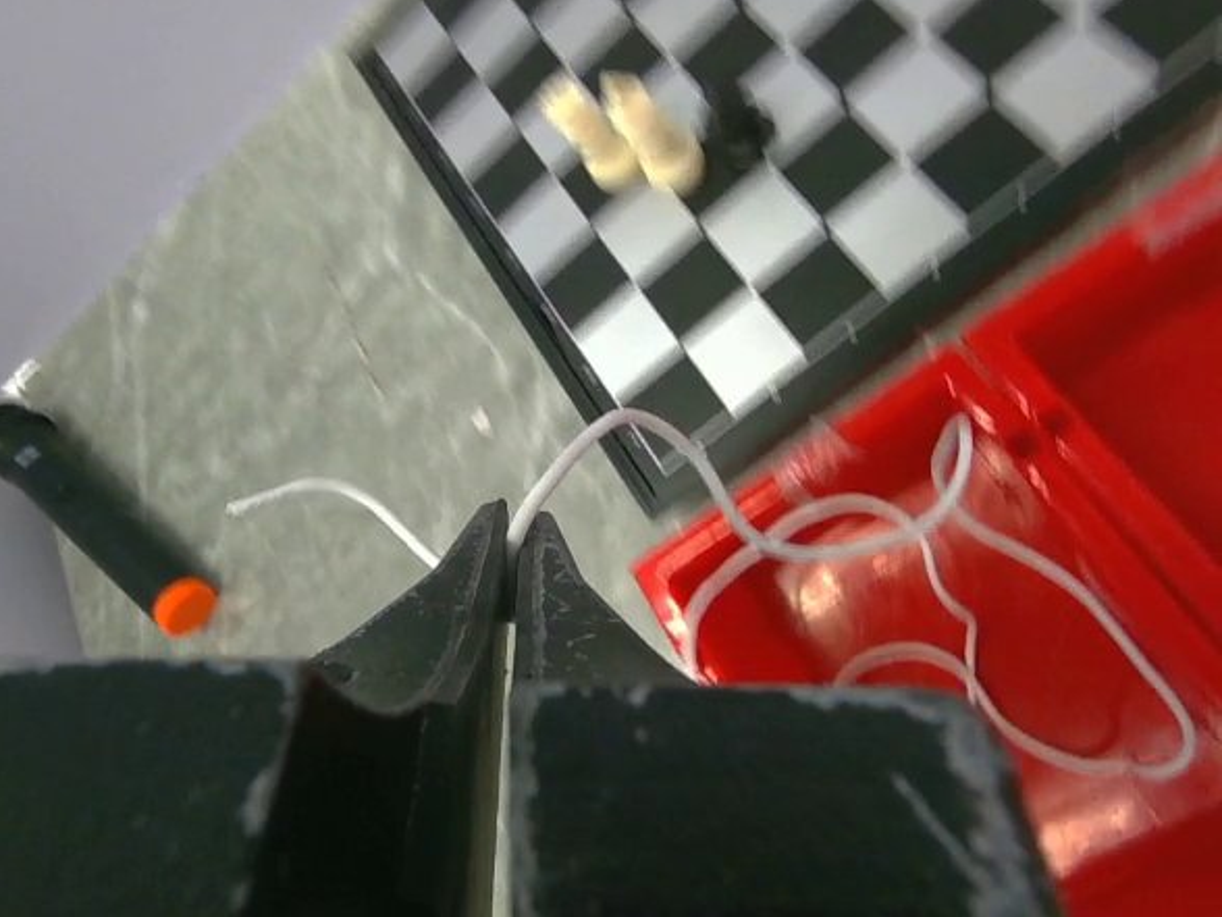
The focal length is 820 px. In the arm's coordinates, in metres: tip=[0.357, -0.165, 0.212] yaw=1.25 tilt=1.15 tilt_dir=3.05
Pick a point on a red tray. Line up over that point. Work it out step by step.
Red tray: at (1127, 843)
Where the gripper would land: (719, 560)
Gap right in the picture ~ 0.106 m
Gap up in the picture ~ -0.086 m
Picture right, in the arm's axes = (cos(yaw), sin(yaw)) = (cos(1.25), sin(1.25)) = (0.315, 0.949)
Picture up, in the arm's axes = (-sin(yaw), cos(yaw)) = (-0.949, 0.315)
Move = gap right * picture right + gap up * picture up = 0.106 * (0.315, 0.949) + (-0.086) * (-0.949, 0.315) = (0.115, 0.074) m
Target = tip + move = (0.357, -0.165) + (0.115, 0.074) = (0.472, -0.091) m
Distance to move = sqrt(0.115**2 + 0.074**2) = 0.137 m
Lined up already (within 0.02 m)? 0.137 >= 0.02, so no
